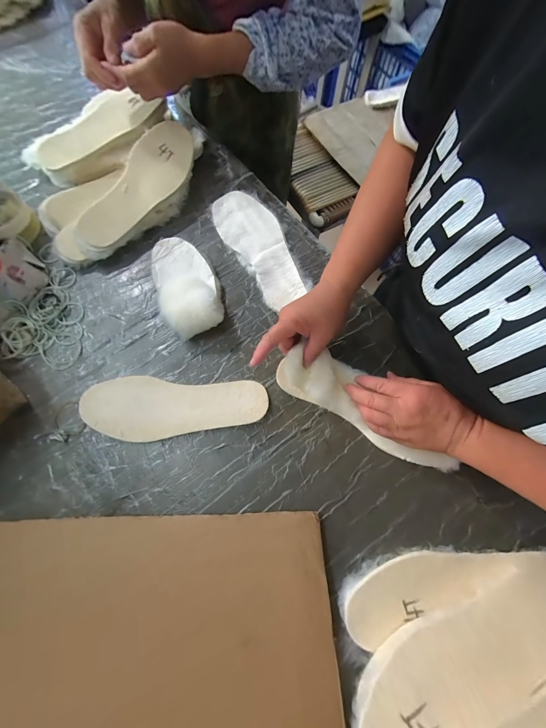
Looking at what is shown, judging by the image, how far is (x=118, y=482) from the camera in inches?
13.95

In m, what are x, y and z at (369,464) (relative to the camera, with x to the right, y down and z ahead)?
(0.131, 0.137, 0.367)

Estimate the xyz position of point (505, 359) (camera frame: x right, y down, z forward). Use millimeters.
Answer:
(163, -3, 190)

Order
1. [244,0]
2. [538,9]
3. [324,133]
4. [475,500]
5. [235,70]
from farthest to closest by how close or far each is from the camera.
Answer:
[324,133] > [235,70] > [244,0] > [475,500] > [538,9]

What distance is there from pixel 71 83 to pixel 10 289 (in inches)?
21.74

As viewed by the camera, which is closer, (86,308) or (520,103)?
(520,103)

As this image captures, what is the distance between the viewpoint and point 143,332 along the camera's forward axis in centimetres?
42.3

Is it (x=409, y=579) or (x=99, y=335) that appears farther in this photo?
(x=99, y=335)

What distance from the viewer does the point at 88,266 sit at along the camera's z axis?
1.492ft

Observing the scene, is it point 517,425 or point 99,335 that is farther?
point 99,335

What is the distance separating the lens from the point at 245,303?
446 mm

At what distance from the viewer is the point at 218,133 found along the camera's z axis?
55.5 centimetres

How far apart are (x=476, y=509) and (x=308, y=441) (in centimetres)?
22.5

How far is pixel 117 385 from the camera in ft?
1.281

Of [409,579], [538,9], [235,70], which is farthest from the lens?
[235,70]

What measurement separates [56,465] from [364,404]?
413 millimetres

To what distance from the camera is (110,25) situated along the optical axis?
0.388m

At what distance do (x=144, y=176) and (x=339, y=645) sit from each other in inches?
27.63

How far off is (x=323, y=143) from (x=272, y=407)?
88.2cm

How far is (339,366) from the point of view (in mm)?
389

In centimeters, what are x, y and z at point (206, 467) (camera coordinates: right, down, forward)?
(-8.9, 13.8, 36.3)

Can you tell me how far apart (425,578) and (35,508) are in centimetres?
47.8

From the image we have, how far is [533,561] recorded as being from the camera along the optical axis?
1.022 feet
